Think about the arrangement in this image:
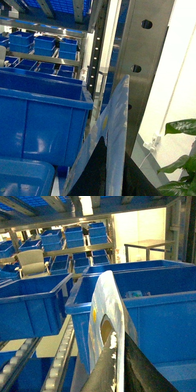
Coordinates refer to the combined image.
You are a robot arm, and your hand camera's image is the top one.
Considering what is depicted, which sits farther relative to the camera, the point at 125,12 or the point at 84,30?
the point at 84,30

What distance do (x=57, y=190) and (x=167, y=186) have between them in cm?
84.2

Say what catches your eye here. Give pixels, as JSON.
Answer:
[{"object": "bag", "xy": [117, 111]}]

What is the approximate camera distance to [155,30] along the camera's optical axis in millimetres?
195

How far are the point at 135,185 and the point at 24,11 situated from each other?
3.312ft

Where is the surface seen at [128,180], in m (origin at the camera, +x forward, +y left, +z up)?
(0.066, -0.012, -0.033)

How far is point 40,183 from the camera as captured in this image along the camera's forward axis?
356 mm

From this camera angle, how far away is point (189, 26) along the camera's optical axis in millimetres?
1462

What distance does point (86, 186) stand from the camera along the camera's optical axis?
62 mm

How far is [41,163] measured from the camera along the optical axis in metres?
0.381

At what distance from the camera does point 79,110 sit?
38.0 cm

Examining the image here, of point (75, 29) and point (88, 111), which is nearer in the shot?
point (88, 111)

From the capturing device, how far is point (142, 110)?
0.761ft

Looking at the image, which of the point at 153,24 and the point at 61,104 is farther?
the point at 61,104

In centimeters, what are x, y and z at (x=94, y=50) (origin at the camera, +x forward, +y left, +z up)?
(85.1, 2.0, 23.9)

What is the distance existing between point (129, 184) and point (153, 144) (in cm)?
184.9

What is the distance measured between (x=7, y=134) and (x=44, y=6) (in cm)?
61.1

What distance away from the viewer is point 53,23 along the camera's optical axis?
3.010ft
